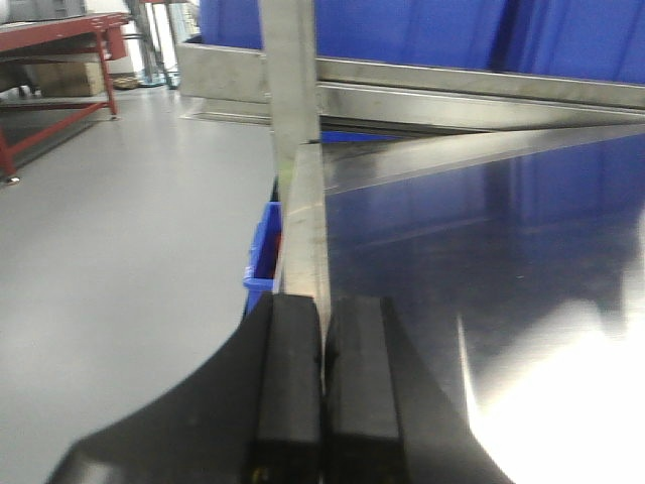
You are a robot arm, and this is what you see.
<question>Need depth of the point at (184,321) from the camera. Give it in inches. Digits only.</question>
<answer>59.1</answer>
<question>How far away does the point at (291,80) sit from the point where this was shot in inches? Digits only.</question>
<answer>24.6</answer>
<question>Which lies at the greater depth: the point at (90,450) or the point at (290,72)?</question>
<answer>point at (290,72)</answer>
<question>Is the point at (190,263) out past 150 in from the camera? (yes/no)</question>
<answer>no</answer>
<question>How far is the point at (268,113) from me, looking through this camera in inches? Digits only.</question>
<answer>26.9</answer>
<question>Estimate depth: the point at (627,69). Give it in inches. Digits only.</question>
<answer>28.2</answer>
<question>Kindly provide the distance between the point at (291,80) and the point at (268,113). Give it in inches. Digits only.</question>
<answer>2.9</answer>
